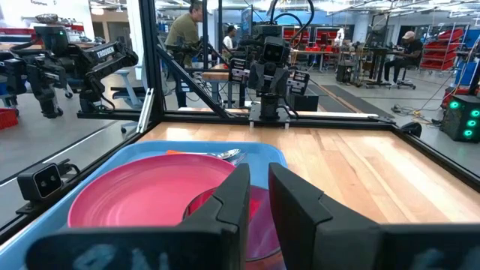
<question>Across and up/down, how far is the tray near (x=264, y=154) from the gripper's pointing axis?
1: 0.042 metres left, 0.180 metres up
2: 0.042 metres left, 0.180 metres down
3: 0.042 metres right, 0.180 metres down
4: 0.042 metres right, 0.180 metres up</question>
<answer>3</answer>
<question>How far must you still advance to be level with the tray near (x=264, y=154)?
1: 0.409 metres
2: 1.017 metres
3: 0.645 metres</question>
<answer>1</answer>
